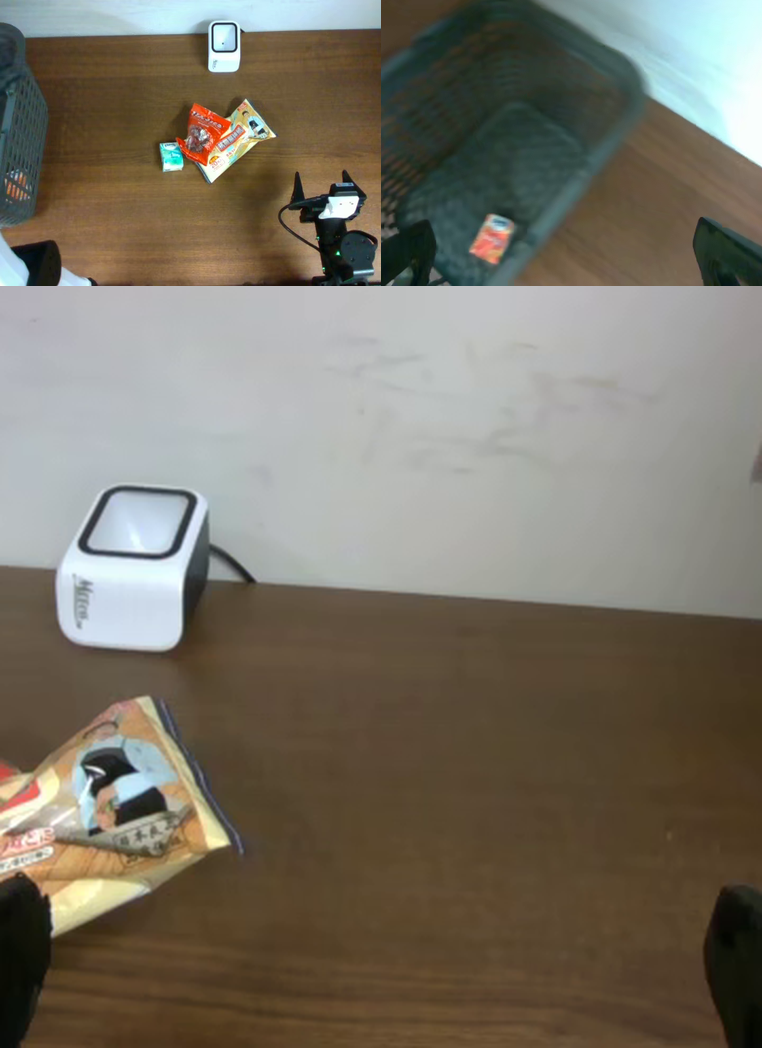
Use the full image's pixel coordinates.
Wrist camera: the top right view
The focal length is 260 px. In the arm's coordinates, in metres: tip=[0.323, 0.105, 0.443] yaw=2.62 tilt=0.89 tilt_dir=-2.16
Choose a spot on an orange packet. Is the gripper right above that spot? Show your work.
Orange packet: pixel (494, 236)
Going straight down, the gripper lands at: (547, 256)
Gap right in the image: about -0.095 m
Gap up in the image: about 0.031 m
Image right, in the arm's axes = (cos(yaw), sin(yaw)) = (cos(2.62), sin(2.62)) = (-0.867, 0.498)
Image up, in the arm's axes = (-sin(yaw), cos(yaw)) = (-0.498, -0.867)
Move = gap right * image right + gap up * image up = -0.095 * (-0.867, 0.498) + 0.031 * (-0.498, -0.867) = (0.067, -0.074) m
Target = tip + move = (0.323, 0.105) + (0.067, -0.074) = (0.390, 0.031) m
Length of the move = sqrt(0.067^2 + (-0.074)^2) = 0.100 m
Lined up (within 0.02 m)? 0.100 >= 0.02, so no
